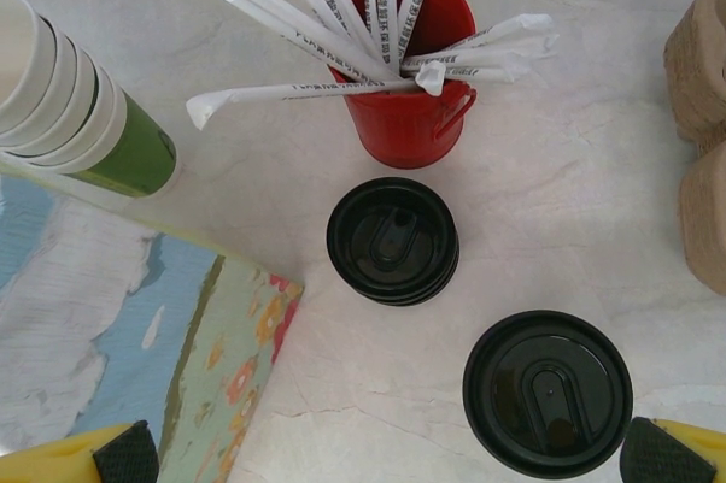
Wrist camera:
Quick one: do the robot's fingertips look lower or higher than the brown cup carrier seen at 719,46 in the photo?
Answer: Lower.
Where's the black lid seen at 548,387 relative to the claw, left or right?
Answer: Right.
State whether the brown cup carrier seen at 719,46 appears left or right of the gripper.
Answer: Right.
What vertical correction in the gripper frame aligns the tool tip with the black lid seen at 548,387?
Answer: Down: 0.093 m.
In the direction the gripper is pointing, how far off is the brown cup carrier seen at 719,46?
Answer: Approximately 0.262 m.
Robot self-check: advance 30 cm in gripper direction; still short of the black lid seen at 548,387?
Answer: No.
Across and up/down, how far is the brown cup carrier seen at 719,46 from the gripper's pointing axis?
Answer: Right: 0.212 m, up: 0.067 m.
